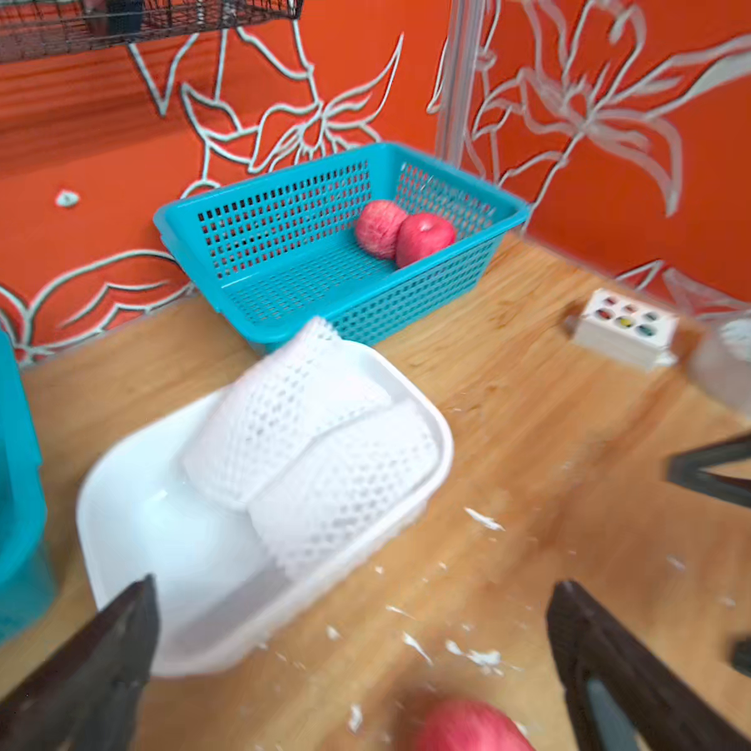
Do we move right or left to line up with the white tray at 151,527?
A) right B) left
B) left

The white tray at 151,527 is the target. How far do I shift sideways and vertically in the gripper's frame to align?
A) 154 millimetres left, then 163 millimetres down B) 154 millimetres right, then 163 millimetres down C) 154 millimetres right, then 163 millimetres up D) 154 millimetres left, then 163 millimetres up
A) 154 millimetres left, then 163 millimetres down

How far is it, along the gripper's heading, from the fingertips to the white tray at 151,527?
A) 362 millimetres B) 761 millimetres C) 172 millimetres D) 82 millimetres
C) 172 millimetres

